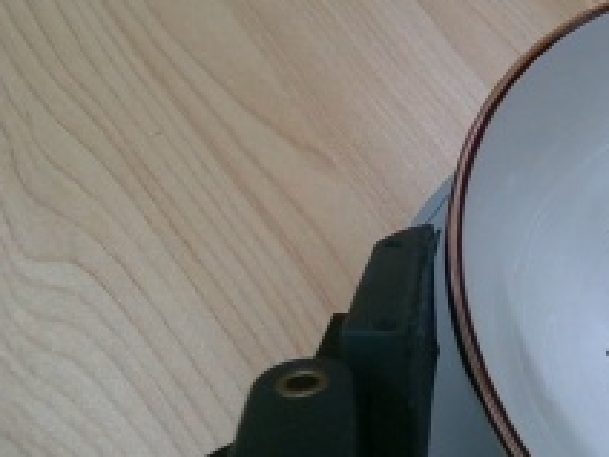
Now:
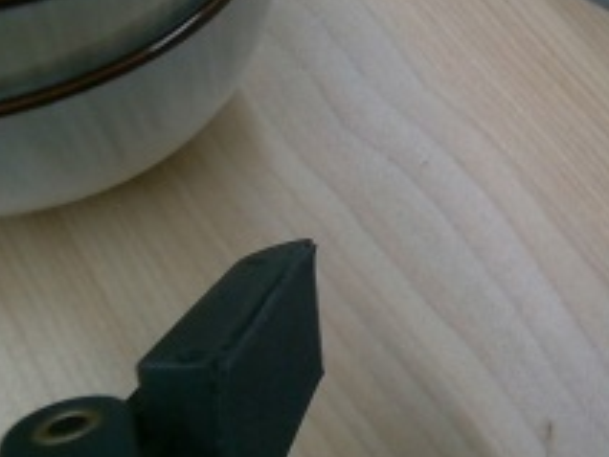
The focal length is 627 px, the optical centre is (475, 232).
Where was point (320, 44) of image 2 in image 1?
out of view
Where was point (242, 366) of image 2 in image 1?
on the gripper
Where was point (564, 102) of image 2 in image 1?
out of view
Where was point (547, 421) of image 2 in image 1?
out of view
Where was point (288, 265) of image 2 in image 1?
on the gripper
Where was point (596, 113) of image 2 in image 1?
out of view
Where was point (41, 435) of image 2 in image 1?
on the gripper
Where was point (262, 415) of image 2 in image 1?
on the gripper
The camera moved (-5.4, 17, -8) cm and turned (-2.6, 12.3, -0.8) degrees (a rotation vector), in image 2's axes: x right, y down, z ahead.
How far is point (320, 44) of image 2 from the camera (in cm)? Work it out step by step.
Same point in image 1: out of view, so can't triangulate
Depth ≈ 17.8 cm
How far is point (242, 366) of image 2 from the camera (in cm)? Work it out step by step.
Same point in image 1: it moves with the camera, so can't triangulate
Depth ≈ 6.8 cm
